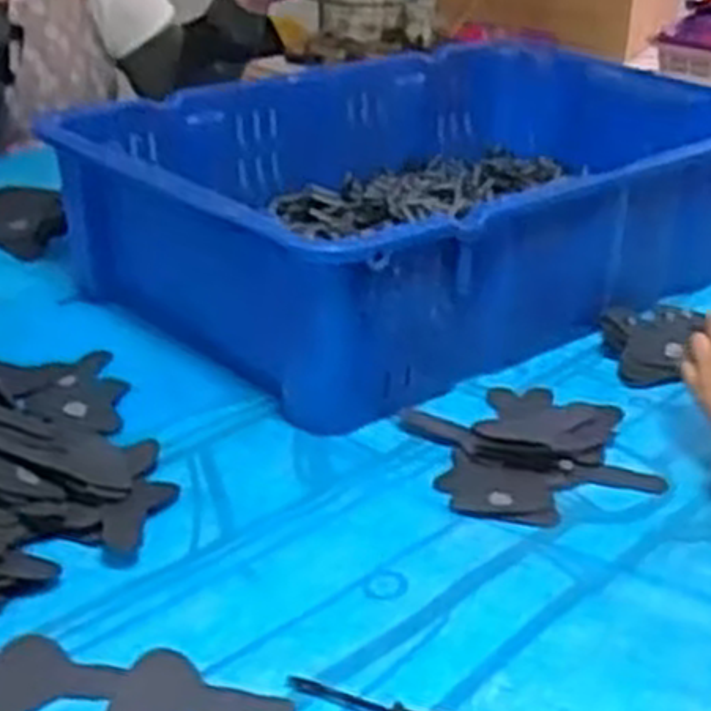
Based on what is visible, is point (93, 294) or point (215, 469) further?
point (93, 294)

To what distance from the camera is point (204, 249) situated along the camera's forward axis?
105.9 centimetres

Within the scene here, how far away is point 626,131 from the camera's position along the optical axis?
1.49 m

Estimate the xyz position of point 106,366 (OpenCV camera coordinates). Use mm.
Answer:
(-219, 10, 1128)

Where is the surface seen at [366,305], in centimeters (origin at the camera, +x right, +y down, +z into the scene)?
(0.9, -3.8, 95.7)

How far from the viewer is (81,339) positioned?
1222 mm

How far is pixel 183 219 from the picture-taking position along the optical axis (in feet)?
3.50

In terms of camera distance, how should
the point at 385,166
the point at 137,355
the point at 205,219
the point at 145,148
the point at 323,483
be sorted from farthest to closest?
the point at 385,166 → the point at 145,148 → the point at 137,355 → the point at 205,219 → the point at 323,483

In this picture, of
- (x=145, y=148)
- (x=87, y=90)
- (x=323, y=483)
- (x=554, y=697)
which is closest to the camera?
(x=554, y=697)

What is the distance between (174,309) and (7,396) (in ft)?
0.67

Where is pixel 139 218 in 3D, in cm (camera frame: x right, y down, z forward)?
(-19.2, -12.2, 114.7)

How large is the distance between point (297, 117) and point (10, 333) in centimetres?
41.6

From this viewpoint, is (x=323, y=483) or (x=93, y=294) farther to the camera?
(x=93, y=294)

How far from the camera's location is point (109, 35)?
73.79 inches

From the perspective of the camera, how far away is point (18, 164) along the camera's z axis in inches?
67.10

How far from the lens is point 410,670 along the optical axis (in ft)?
2.44

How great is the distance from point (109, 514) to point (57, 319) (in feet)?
1.35

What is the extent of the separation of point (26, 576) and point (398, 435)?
1.032 ft

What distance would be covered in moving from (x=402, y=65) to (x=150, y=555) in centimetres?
82.0

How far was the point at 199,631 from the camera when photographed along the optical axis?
78.0cm

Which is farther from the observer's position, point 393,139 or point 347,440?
point 393,139

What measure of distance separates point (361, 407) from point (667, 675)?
1.188 feet

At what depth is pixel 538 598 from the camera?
806 mm
